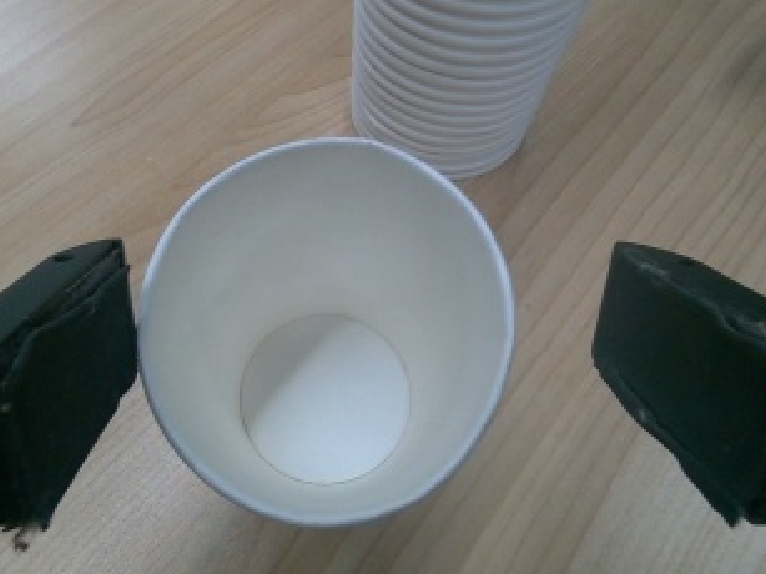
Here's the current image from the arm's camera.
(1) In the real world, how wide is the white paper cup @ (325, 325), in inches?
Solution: Roughly 2.6 in.
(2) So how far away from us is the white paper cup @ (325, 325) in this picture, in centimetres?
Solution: I'd say 18.3 cm.
